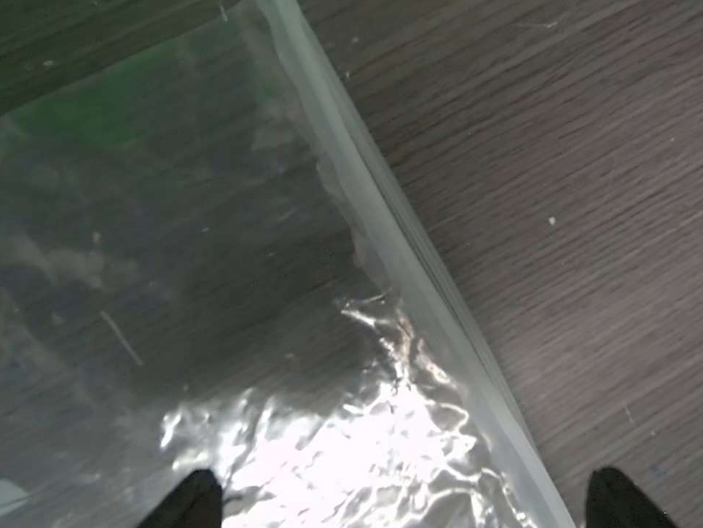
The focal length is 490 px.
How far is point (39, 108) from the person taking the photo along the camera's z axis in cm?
12.2

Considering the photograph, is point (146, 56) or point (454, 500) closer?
point (146, 56)

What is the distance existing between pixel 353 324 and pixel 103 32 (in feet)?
0.304

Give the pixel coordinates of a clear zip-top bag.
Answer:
(105, 271)

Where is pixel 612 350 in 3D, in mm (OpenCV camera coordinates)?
(80, 24, 145)

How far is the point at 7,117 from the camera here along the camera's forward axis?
0.397 feet

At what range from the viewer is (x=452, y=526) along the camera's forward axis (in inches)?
5.84

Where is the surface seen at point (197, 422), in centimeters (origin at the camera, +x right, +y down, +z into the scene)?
(-4.0, 3.9, 13.7)

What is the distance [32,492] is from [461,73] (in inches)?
5.91

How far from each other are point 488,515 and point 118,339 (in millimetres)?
115

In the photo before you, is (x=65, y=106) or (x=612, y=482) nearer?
(x=612, y=482)

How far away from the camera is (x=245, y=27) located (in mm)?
123

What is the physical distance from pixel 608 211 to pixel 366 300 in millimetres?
76

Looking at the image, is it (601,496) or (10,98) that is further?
(10,98)

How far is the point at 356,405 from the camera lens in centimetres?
14.1

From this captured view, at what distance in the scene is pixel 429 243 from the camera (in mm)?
136

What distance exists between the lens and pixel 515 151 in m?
0.134

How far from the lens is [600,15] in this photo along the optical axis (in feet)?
0.427
